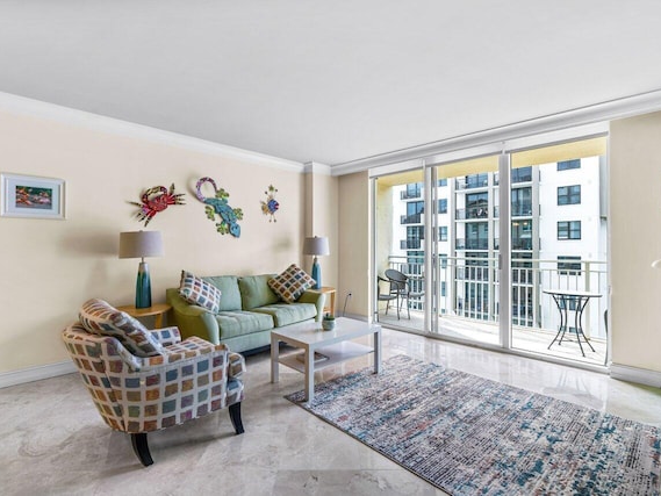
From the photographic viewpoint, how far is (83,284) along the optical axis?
11.2 ft

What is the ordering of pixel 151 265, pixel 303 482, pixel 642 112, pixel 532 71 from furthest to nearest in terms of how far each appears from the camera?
pixel 151 265 → pixel 642 112 → pixel 532 71 → pixel 303 482

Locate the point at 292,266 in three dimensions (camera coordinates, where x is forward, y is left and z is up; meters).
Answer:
(4.79, 0.52, -0.26)

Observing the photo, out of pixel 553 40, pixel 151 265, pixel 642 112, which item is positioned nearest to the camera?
pixel 553 40

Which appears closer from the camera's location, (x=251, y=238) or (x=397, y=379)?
(x=397, y=379)

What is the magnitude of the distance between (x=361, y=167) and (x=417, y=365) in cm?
303

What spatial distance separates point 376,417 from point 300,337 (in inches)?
33.9

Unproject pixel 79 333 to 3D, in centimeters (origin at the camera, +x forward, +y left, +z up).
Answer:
(191, 137, -47)

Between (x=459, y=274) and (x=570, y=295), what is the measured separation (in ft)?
4.89

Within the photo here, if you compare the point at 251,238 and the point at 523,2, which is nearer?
the point at 523,2

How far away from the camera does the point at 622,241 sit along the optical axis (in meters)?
3.17

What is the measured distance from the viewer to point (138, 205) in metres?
3.77

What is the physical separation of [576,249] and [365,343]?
2.80 metres

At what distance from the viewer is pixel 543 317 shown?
467 cm

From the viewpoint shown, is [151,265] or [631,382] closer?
[631,382]

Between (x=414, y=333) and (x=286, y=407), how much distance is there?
263 centimetres

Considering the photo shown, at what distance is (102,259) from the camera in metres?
3.54

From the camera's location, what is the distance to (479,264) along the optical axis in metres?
4.98

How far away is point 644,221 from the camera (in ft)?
10.0

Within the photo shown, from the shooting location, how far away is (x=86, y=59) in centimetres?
241

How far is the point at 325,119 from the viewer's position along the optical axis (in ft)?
11.5

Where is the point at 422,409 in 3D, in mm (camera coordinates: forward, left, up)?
(2578, -684, -1201)

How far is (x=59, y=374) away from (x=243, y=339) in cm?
170
